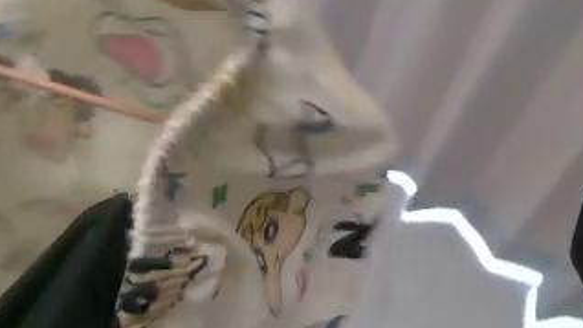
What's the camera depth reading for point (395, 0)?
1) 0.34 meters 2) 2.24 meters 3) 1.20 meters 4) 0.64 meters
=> 3
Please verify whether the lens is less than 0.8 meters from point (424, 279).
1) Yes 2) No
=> 2
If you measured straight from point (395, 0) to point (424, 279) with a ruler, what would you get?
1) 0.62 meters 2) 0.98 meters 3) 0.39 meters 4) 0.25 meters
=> 1
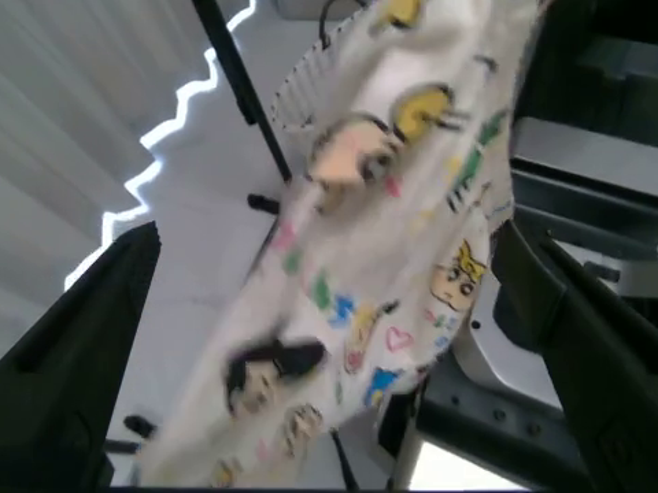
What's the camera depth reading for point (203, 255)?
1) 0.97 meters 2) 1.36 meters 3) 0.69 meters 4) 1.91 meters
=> 2
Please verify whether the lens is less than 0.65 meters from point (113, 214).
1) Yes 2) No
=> 2
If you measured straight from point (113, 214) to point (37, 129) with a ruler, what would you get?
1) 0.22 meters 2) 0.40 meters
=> 2
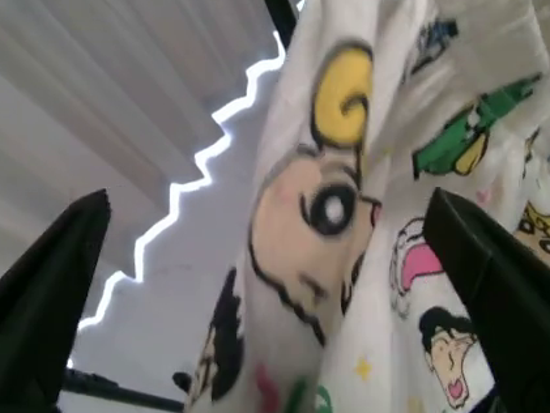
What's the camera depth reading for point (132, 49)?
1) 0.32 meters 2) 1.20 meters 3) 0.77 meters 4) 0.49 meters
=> 2
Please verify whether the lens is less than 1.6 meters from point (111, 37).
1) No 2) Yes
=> 2
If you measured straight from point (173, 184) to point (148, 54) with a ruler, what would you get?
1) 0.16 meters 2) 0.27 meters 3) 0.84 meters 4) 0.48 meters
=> 4
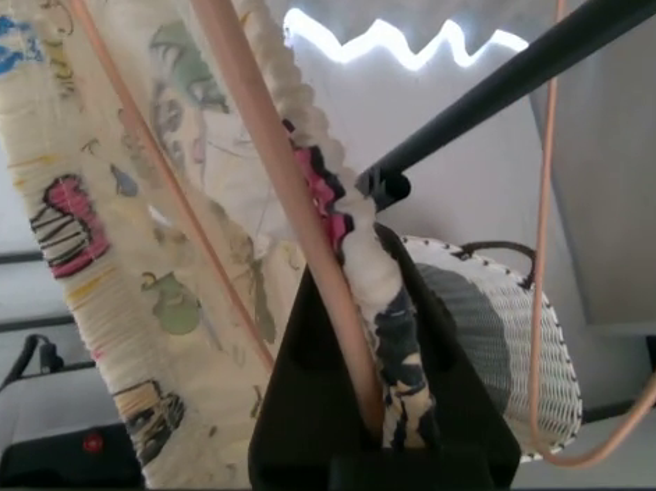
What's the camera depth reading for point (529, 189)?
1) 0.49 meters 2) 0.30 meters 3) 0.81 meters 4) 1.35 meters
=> 4
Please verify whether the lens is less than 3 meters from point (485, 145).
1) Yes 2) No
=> 1
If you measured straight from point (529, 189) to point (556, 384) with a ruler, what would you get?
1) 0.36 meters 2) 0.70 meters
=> 2
